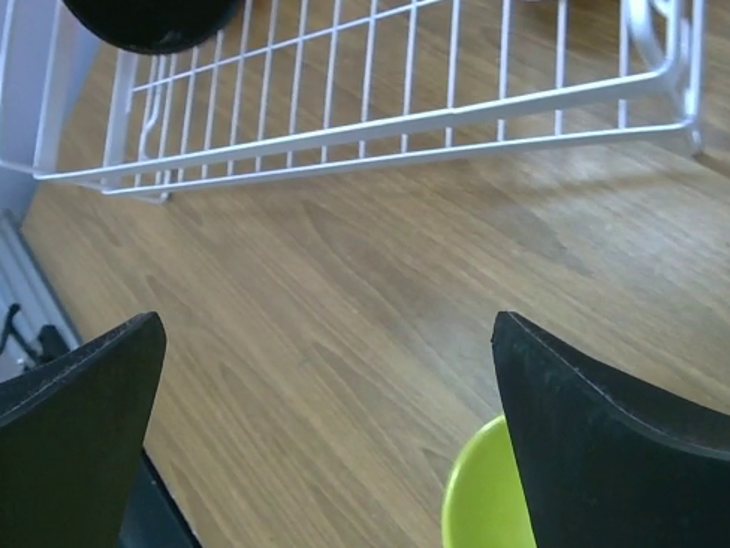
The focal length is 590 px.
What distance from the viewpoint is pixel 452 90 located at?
0.336 metres

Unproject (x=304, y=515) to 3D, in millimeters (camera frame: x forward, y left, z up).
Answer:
(374, 38, -152)

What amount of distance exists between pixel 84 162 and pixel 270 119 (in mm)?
263

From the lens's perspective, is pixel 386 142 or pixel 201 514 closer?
pixel 386 142

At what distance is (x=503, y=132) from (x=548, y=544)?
0.800 feet

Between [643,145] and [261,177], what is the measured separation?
0.685ft

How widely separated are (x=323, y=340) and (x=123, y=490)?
0.256m

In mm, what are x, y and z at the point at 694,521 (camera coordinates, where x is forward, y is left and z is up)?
(63, -35, -26)

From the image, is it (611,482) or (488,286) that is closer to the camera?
(611,482)

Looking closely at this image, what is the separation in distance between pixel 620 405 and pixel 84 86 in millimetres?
647

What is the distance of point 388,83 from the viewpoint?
1.201 feet

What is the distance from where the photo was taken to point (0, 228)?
67.4 cm

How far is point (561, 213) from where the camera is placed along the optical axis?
0.297m

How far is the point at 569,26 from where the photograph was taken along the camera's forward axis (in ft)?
0.990

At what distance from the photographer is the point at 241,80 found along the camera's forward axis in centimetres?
44.8

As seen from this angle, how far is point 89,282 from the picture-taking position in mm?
551

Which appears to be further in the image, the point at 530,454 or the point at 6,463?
the point at 530,454

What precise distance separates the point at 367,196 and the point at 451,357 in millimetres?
113

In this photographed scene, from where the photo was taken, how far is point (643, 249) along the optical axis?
0.273 m

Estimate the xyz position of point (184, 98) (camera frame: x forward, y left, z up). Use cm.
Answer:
(48.8, 15.3, 14.9)

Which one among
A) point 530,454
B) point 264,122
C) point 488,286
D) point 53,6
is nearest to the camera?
point 530,454

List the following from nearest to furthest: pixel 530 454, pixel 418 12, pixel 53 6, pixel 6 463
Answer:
pixel 6 463
pixel 530 454
pixel 418 12
pixel 53 6

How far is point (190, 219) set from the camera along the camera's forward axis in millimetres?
469
